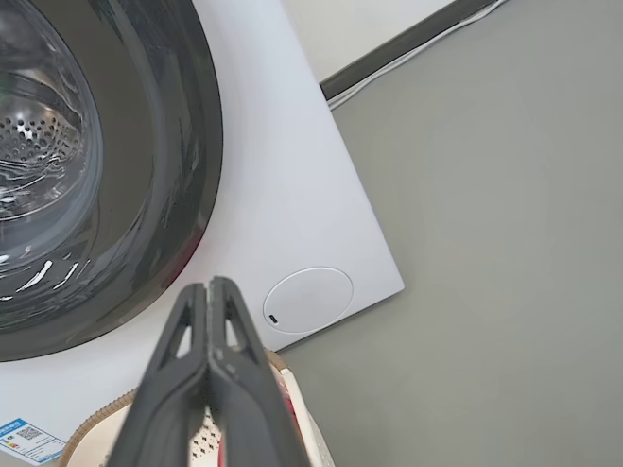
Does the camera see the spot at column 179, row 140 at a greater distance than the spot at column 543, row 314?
no
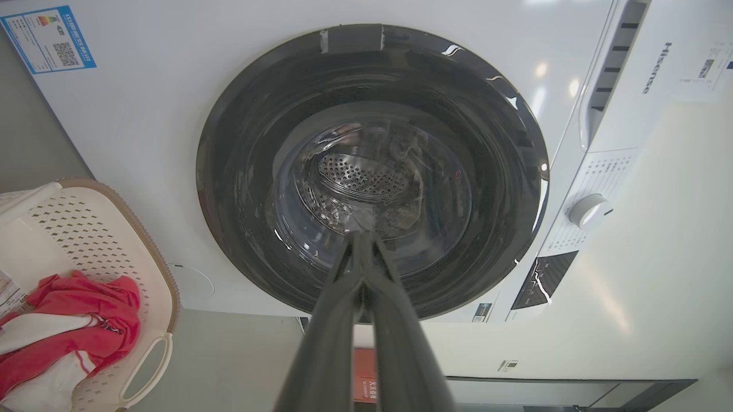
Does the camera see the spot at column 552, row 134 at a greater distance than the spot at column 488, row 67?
yes
